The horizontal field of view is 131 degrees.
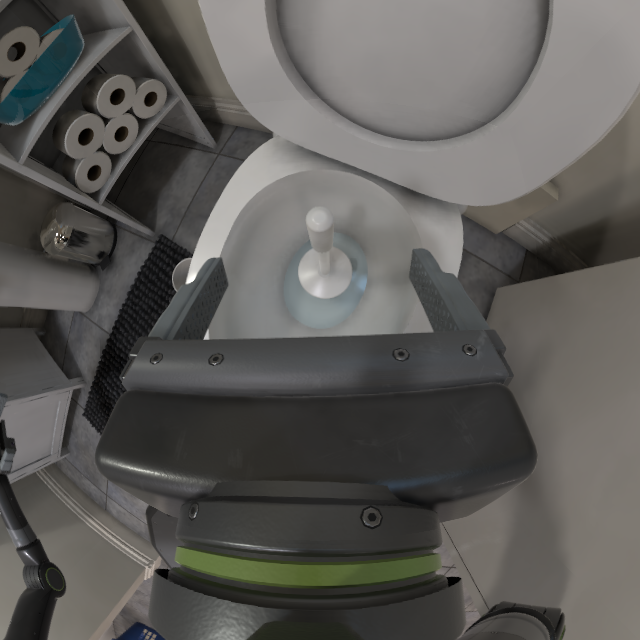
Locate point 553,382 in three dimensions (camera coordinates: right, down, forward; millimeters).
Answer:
(416, 111, 370)

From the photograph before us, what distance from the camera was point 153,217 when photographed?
2.544 ft

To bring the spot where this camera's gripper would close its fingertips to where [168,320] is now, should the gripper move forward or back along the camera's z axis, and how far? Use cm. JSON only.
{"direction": "back", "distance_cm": 5.1}

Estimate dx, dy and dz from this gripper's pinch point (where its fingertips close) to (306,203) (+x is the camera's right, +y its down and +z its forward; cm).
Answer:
(-2.1, -16.3, 28.1)

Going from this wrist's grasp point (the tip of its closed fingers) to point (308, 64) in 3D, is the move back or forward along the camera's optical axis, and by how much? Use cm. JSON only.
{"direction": "forward", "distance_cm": 4.0}

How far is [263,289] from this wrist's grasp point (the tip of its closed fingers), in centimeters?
34.9

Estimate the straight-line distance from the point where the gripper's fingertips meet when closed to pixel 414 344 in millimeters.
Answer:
98

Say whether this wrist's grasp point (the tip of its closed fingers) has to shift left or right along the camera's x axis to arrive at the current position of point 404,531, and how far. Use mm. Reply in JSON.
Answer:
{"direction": "right", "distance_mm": 16}

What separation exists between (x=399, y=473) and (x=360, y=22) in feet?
0.943

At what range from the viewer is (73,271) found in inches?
25.86

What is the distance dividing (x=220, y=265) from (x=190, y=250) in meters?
0.721

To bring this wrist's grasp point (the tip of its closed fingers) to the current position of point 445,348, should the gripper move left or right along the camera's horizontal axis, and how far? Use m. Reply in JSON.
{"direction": "right", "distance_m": 0.037}

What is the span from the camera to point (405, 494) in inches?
1.76

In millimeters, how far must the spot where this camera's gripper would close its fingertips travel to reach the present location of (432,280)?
67

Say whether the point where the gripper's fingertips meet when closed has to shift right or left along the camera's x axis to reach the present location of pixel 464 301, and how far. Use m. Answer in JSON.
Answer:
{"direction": "right", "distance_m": 0.064}

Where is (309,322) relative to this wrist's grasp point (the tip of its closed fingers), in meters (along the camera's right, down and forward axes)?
(-0.018, 0.037, 0.371)

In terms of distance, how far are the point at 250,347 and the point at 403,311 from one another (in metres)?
0.328

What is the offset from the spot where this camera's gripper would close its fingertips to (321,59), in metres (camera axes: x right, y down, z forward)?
(0.003, -0.222, 0.029)

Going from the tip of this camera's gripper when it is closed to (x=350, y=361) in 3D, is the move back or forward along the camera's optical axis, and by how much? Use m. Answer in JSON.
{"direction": "back", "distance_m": 0.089}

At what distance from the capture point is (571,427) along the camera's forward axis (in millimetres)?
287
